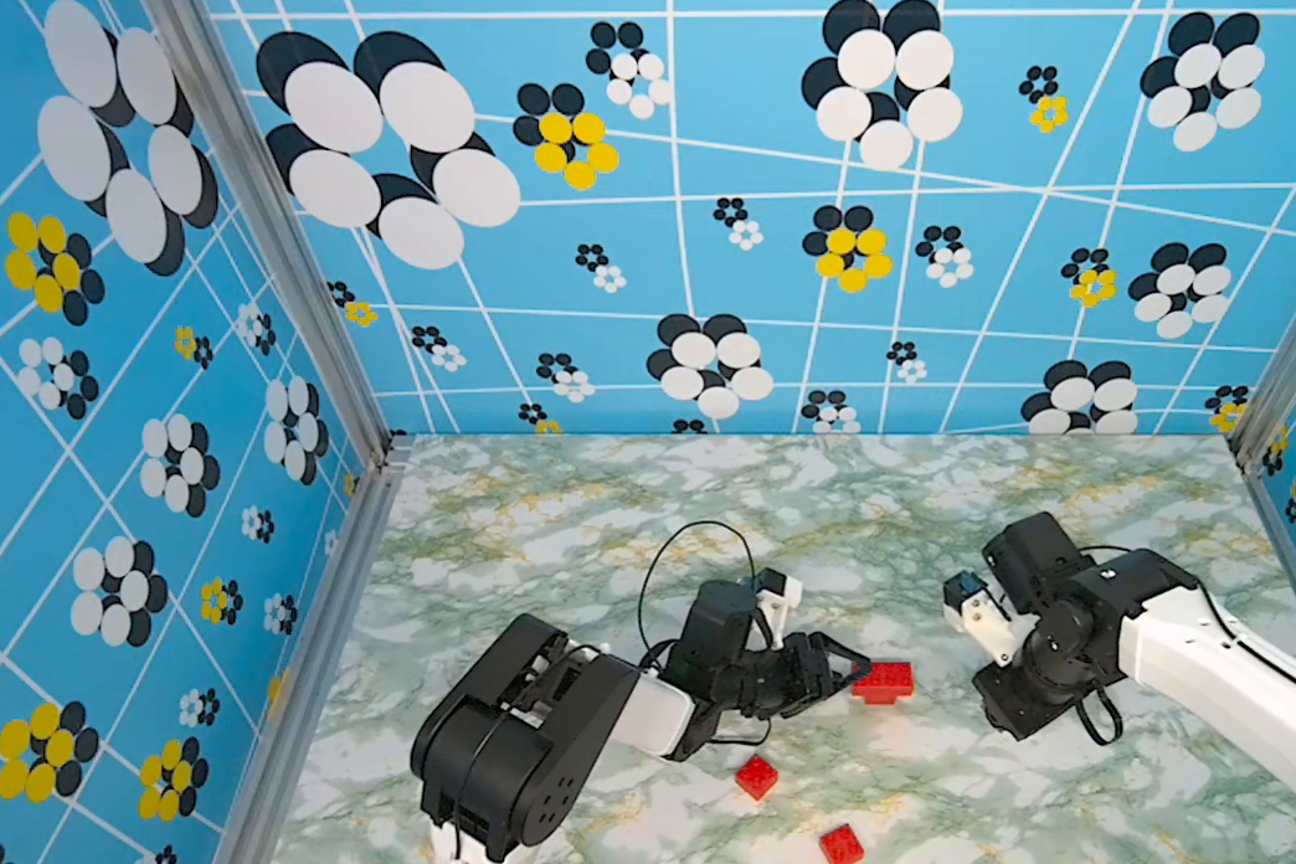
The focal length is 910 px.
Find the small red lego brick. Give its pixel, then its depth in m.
(843, 850), 0.866 m
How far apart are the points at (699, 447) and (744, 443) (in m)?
0.061
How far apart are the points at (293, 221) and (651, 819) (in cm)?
75.2
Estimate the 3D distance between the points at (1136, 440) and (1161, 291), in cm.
22.2
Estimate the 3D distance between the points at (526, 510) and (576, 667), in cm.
58.6
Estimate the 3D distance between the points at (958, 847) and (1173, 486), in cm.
58.1
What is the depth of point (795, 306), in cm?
111.8
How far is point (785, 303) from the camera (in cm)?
111.9
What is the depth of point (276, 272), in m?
1.018
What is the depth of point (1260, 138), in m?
0.946
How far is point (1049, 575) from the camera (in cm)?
69.3
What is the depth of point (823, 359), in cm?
117.8
